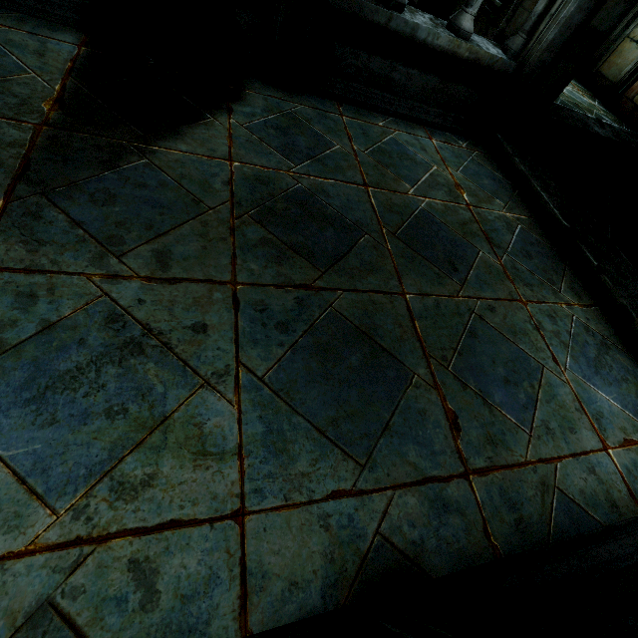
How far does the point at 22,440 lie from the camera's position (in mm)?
1407

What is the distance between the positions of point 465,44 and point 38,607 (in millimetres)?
5906

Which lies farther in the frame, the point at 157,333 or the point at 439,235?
the point at 439,235

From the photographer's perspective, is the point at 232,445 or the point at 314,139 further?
the point at 314,139

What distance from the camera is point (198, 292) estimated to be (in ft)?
6.77

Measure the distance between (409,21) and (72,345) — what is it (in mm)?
4640

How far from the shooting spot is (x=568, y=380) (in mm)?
2723

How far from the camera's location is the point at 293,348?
81.3 inches

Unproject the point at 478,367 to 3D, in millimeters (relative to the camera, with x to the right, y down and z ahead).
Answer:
(1234, 375, 2477)

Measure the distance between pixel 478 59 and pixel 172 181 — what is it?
13.7 feet

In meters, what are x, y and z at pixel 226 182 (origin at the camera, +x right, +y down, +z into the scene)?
(-0.78, -1.15, 2.69)

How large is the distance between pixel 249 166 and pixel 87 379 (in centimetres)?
219

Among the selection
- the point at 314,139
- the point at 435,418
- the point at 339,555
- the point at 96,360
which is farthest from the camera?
the point at 314,139

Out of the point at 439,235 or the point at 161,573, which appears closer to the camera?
the point at 161,573

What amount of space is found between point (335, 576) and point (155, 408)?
3.92 feet

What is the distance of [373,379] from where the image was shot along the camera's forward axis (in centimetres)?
213

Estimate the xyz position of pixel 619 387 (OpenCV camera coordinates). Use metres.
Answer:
(2.72, 0.62, 2.88)

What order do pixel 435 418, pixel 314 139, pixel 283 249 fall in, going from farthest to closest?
pixel 314 139 > pixel 283 249 > pixel 435 418

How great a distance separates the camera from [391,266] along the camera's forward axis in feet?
9.13

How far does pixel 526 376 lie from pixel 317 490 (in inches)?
77.9

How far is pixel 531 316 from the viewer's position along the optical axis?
3033mm

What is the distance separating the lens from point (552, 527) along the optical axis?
1.97 meters

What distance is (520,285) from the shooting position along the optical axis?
325 cm
